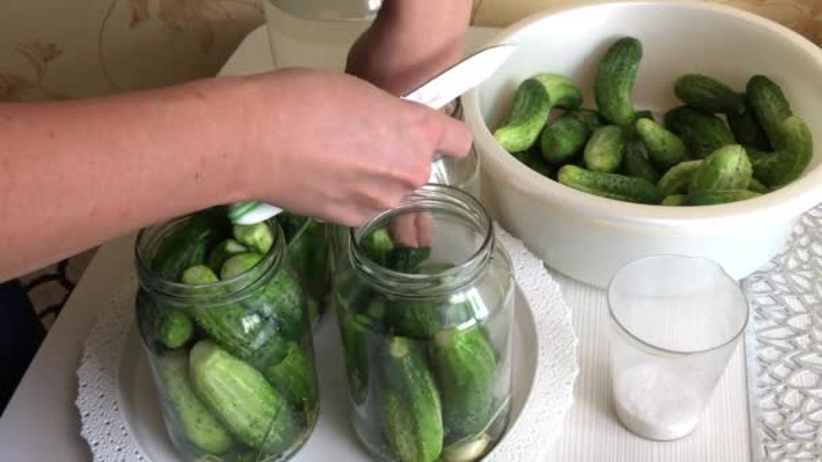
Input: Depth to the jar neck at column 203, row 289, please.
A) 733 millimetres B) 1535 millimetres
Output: A)
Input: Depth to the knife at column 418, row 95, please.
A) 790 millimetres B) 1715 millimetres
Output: A)
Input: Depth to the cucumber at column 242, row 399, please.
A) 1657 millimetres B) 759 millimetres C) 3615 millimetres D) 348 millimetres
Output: B)
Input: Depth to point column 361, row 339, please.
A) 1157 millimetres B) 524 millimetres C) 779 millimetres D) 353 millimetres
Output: C)
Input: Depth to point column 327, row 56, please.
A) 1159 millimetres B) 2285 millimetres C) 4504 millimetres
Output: A)
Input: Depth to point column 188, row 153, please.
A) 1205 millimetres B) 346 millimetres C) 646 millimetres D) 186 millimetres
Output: C)
